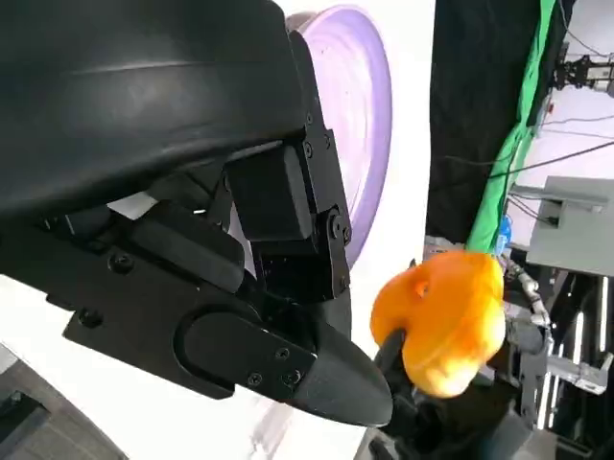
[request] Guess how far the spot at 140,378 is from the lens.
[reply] 194 millimetres
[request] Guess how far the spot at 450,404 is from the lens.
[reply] 272 millimetres
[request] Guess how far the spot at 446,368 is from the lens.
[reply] 177 millimetres
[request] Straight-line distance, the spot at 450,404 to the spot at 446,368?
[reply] 119 millimetres
